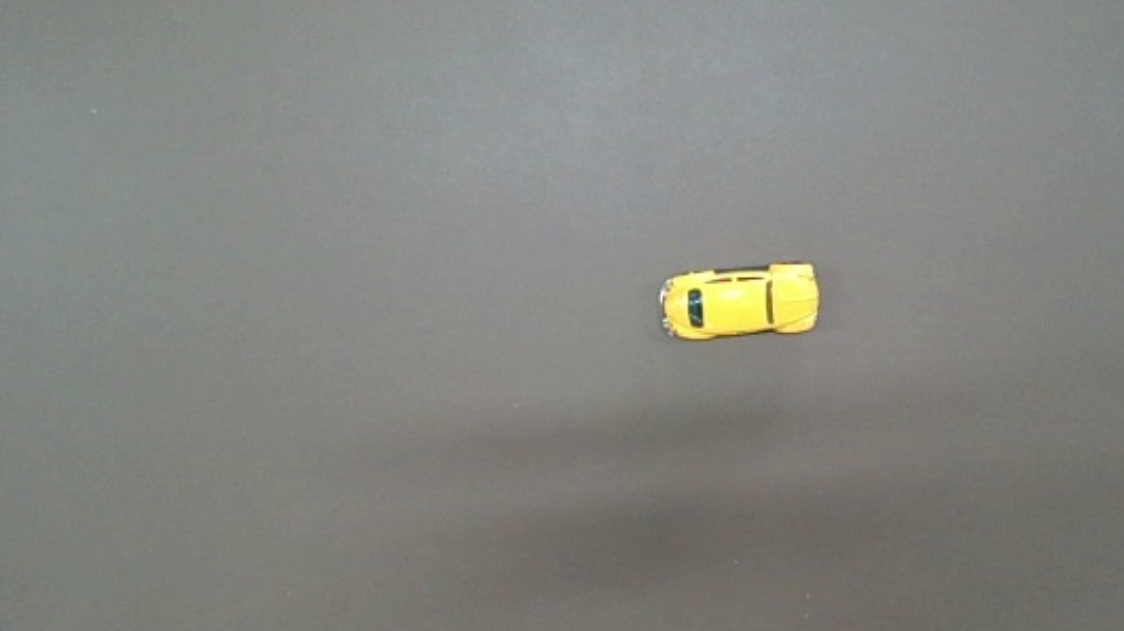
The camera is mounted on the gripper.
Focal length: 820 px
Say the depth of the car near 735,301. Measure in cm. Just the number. 55.5
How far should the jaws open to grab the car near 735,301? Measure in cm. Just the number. 4.3
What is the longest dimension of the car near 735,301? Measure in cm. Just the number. 10.7
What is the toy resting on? A plain grey surface
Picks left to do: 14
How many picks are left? There are 14 picks left to do.
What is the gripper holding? Nothing that can be seen
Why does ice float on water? Ice floats because it is less dense than liquid water.
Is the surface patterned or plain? The surface looks plain, with some soft darker shadows across it.
